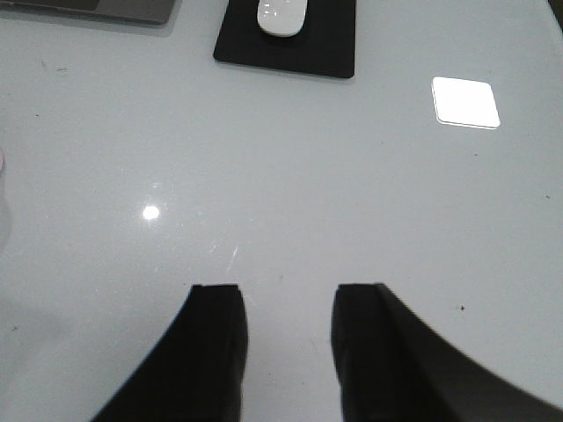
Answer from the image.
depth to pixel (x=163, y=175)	40 cm.
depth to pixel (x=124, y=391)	7 cm.
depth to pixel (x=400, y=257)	38 cm.
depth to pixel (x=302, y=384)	31 cm.
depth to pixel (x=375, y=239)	38 cm.
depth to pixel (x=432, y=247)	38 cm.
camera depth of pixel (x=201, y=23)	53 cm.
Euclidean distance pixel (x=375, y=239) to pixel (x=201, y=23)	34 cm.
